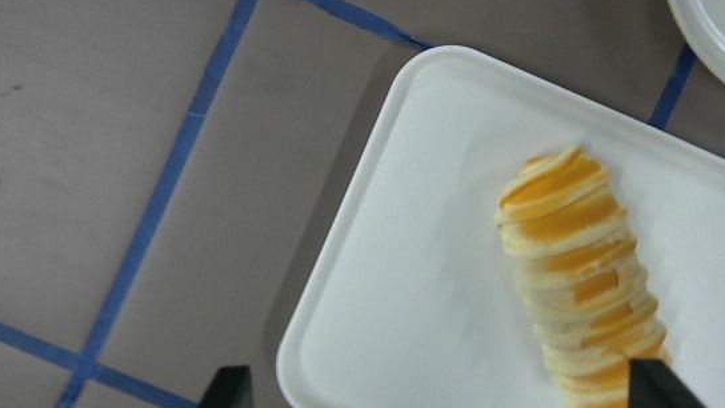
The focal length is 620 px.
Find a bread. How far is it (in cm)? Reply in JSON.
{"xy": [581, 279], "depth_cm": 30.9}
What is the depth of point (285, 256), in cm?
34.5
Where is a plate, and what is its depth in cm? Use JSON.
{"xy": [409, 352], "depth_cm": 35.1}
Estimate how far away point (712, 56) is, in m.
0.339
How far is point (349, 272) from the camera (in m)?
0.346
